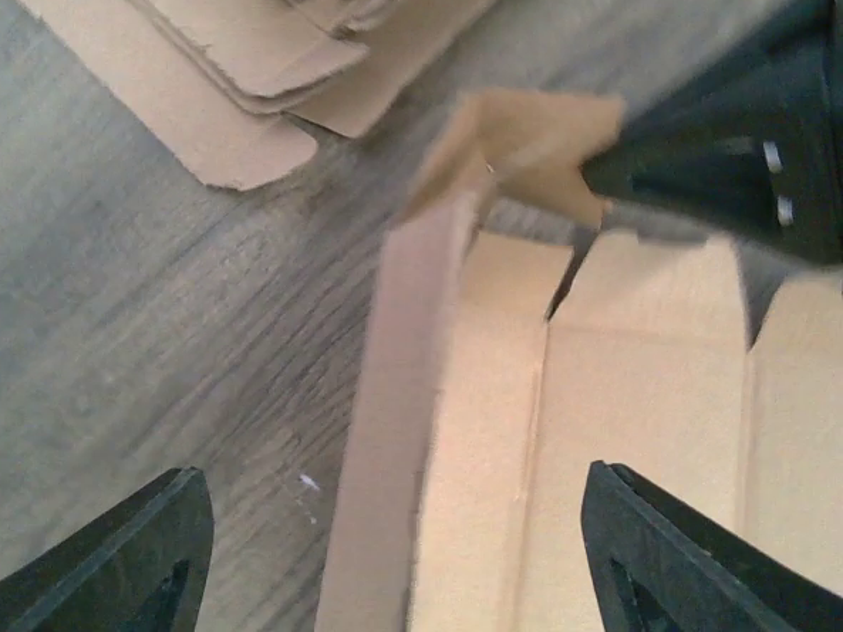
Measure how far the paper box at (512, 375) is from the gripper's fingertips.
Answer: 18.0 cm
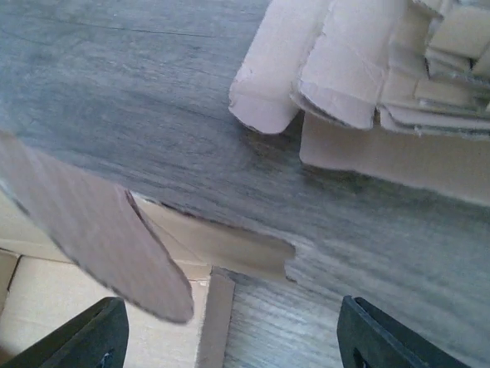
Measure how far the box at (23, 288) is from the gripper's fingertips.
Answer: 22.2 cm
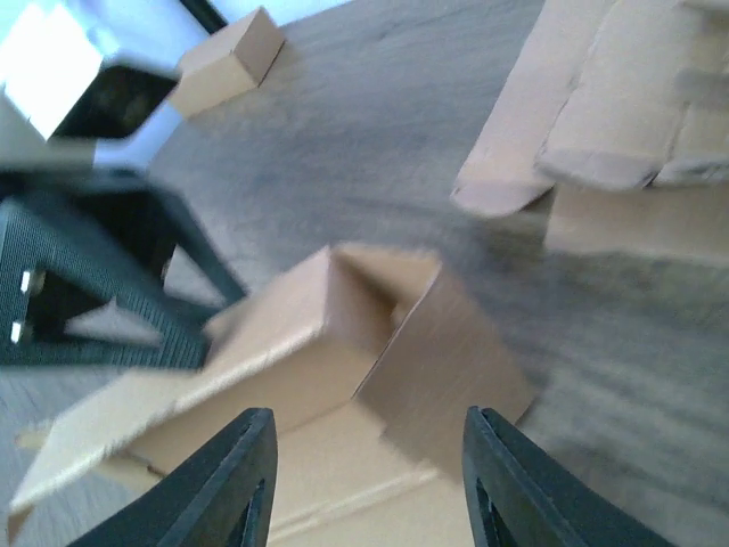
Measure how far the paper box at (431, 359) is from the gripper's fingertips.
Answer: 5.9 cm
